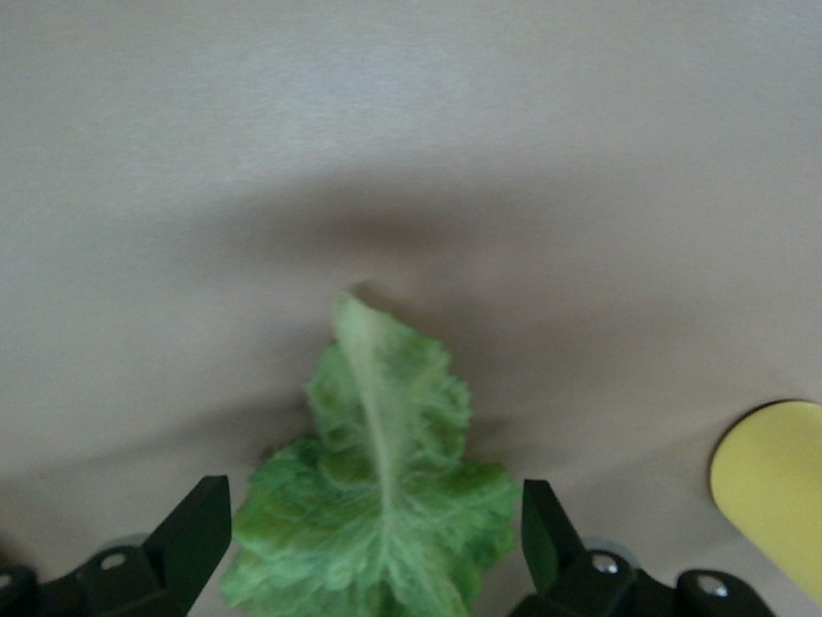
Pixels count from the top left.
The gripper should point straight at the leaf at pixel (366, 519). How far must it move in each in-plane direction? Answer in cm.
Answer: Left by 0.7 cm / down by 2.5 cm.
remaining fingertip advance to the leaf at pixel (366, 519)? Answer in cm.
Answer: 2.6 cm.
